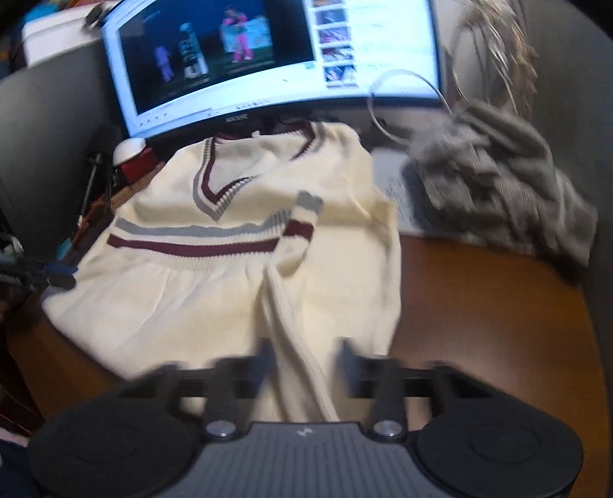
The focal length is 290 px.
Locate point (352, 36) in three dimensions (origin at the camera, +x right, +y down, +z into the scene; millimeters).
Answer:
(59, -306, 261)

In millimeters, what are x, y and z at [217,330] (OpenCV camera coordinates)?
(-63, 37, 193)

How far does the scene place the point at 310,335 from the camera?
17.2 cm

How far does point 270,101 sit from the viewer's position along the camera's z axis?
36.4 cm

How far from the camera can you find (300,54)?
30.0 cm

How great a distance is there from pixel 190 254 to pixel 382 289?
189mm

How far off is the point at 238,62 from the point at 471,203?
37.8 centimetres

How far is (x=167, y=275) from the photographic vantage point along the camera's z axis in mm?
257

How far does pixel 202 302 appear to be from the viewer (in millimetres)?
205

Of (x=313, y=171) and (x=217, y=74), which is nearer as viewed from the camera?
(x=313, y=171)

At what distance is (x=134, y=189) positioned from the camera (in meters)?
0.451

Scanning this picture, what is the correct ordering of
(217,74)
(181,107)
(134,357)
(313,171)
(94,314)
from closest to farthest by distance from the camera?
1. (134,357)
2. (94,314)
3. (313,171)
4. (217,74)
5. (181,107)

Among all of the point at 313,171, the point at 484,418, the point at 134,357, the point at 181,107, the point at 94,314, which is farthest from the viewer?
the point at 181,107

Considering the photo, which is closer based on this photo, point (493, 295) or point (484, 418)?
point (484, 418)

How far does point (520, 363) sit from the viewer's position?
13.7 centimetres

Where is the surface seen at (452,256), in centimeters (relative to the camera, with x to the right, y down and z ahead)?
(12.4, -1.8, 22.0)

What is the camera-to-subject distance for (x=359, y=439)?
0.051 metres

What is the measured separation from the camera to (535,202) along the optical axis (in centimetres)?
17.8

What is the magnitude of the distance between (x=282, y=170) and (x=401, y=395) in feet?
0.954

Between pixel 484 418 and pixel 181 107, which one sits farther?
pixel 181 107

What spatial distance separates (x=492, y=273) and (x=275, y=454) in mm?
219

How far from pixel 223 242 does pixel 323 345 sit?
0.159 meters

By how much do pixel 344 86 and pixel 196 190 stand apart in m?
0.244
